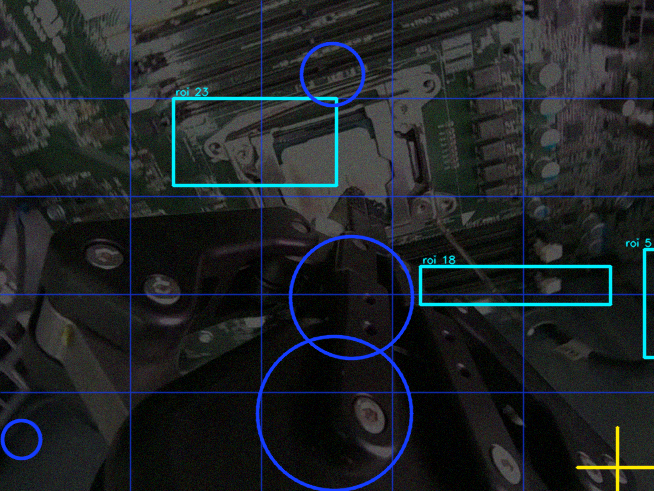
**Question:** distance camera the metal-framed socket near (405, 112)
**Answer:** ~16.5 centimeters

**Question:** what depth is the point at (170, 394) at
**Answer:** ~6.0 centimeters

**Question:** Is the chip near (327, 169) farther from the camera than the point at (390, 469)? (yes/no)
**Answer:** Yes

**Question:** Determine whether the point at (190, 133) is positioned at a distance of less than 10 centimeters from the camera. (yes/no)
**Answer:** No

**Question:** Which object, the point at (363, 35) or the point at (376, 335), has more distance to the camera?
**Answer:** The point at (363, 35)

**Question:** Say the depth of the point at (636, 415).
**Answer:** ~15.4 centimeters

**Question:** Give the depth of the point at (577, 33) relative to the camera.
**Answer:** ~15.4 centimeters

